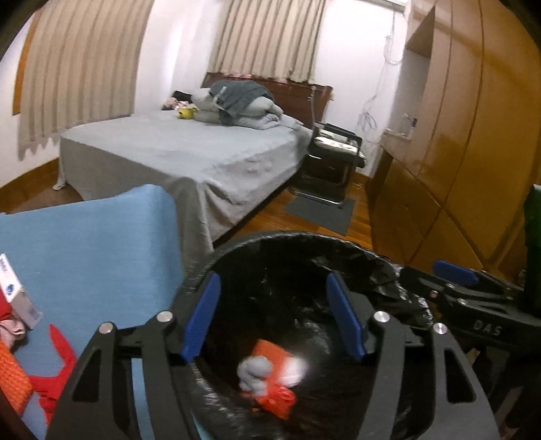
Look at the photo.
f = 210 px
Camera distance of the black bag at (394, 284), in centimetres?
26.4 centimetres
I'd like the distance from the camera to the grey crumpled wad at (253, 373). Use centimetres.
22.3 centimetres
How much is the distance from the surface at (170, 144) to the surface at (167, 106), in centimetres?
235.6 centimetres
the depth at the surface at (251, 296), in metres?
0.308 metres
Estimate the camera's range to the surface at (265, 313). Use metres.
0.320 metres
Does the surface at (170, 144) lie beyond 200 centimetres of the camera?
no
